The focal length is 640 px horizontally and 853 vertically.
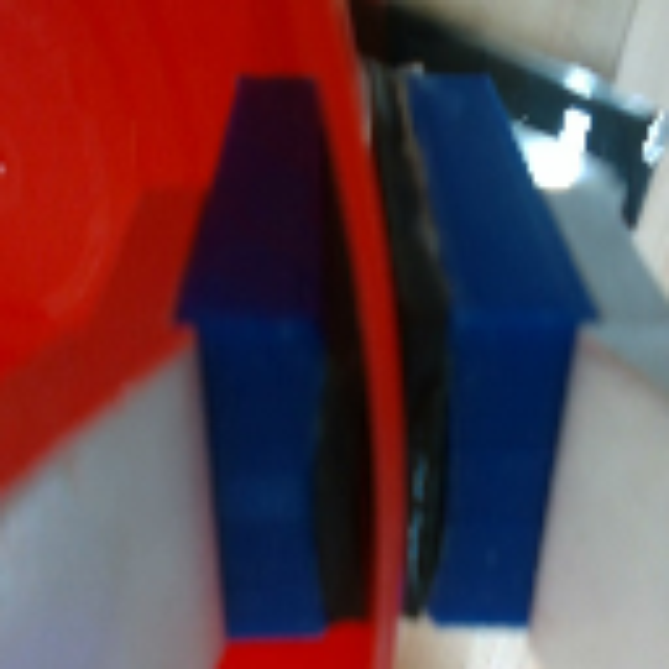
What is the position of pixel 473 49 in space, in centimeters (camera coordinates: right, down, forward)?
(5.6, -8.6, 26.3)

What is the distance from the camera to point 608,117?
260mm

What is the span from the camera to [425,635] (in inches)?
14.06

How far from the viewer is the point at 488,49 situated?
0.261 meters

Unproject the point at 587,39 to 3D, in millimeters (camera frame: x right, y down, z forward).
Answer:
(100, -87, 259)

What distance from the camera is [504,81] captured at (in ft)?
0.859

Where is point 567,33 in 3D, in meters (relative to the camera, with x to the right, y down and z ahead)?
(0.092, -0.089, 0.259)

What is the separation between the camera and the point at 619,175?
0.875ft

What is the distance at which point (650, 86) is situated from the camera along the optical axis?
25.9 cm

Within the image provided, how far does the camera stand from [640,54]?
0.844 ft

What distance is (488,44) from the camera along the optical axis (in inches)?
10.31

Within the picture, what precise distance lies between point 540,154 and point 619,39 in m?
0.044

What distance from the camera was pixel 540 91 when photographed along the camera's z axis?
26.1cm
